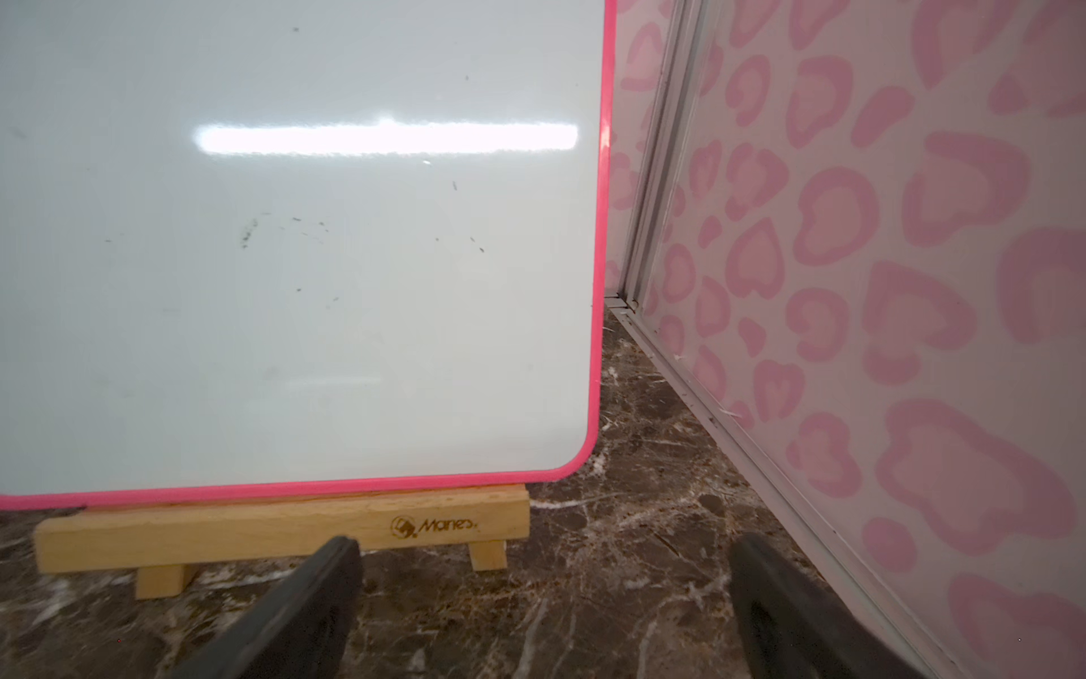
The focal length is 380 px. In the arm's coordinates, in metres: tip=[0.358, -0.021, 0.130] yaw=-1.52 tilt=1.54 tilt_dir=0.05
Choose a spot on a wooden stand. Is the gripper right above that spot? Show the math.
Wooden stand: at (281, 527)
Going straight down, the gripper lands: below the picture
Offset right in the picture ≈ -0.106 m
Offset up in the picture ≈ 0.045 m
Picture right, in the arm's axes = (cos(yaw), sin(yaw)) = (cos(-1.52), sin(-1.52)) = (0.051, -0.999)
Picture up, in the arm's axes = (-sin(yaw), cos(yaw)) = (0.999, 0.051)
Move = offset right · picture right + offset up · picture up = -0.106 · (0.051, -0.999) + 0.045 · (0.999, 0.051) = (0.040, 0.108) m
Goal = tip + move = (0.358, -0.021) + (0.040, 0.108) = (0.398, 0.087) m
Distance to move = √(0.040² + 0.108²) = 0.115 m
Lined up (within 0.02 m)? 0.115 ≥ 0.02, so no
